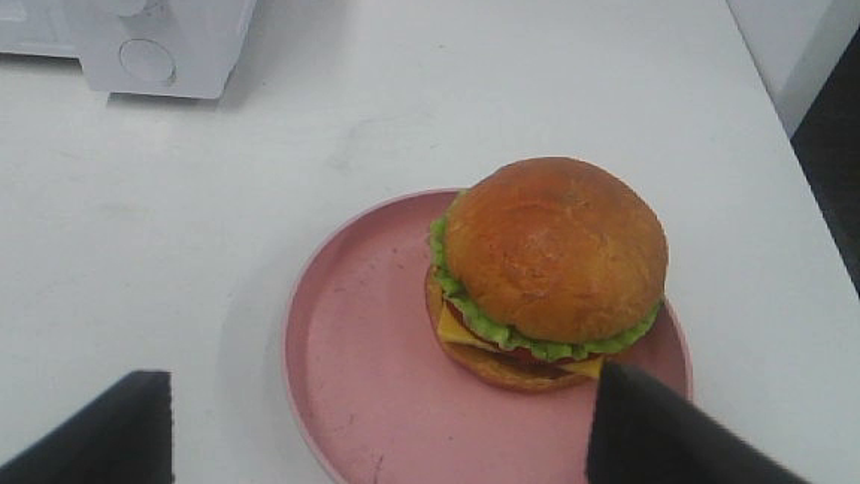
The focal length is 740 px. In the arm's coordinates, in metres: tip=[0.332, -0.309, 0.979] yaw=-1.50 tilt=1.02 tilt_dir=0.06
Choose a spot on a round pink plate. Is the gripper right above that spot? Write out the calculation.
Round pink plate: pixel (384, 422)
Spot straight below the gripper: below the picture
Offset right in the picture ≈ 0.012 m
Offset up in the picture ≈ 0.102 m
Picture right, in the arm's axes = (cos(yaw), sin(yaw)) = (cos(-1.50), sin(-1.50)) = (0.071, -0.997)
Picture up, in the arm's axes = (-sin(yaw), cos(yaw)) = (0.997, 0.071)
Move = offset right × picture right + offset up × picture up = 0.012 × (0.071, -0.997) + 0.102 × (0.997, 0.071) = (0.103, -0.005) m
Target = tip + move = (0.332, -0.309) + (0.103, -0.005) = (0.435, -0.314) m
Distance to move = √(0.103² + (-0.005)²) = 0.103 m
Lined up (within 0.02 m)? 0.103 ≥ 0.02, so no
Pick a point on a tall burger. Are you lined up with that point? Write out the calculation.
Tall burger: pixel (550, 271)
Spot straight below the gripper: below the picture
Offset right in the picture ≈ 0.082 m
Offset up in the picture ≈ 0.137 m
Picture right, in the arm's axes = (cos(yaw), sin(yaw)) = (cos(-1.50), sin(-1.50)) = (0.071, -0.997)
Picture up, in the arm's axes = (-sin(yaw), cos(yaw)) = (0.997, 0.071)
Move = offset right × picture right + offset up × picture up = 0.082 × (0.071, -0.997) + 0.137 × (0.997, 0.071) = (0.142, -0.072) m
Target = tip + move = (0.332, -0.309) + (0.142, -0.072) = (0.474, -0.381) m
Distance to move = √(0.142² + (-0.072)²) = 0.159 m
Lined up (within 0.02 m)? 0.159 ≥ 0.02, so no
